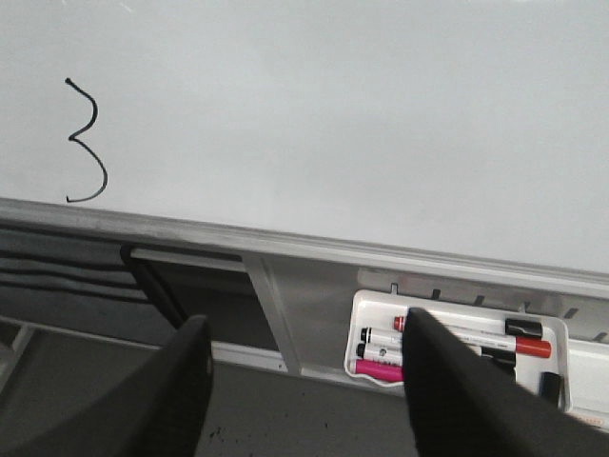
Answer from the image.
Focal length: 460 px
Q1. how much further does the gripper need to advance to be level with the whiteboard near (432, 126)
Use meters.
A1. 0.200 meters

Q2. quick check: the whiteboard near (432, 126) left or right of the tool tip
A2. right

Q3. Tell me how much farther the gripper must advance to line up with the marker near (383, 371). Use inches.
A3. 10.2 inches

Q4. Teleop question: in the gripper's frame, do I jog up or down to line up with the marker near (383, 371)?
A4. down

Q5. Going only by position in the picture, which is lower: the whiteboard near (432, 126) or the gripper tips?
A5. the gripper tips

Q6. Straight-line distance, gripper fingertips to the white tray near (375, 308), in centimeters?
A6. 36.6 centimeters

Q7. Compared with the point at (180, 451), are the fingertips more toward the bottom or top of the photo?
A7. top

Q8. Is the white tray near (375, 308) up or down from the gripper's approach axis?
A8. down

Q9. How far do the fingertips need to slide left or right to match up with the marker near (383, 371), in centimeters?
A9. 7.4 centimeters right

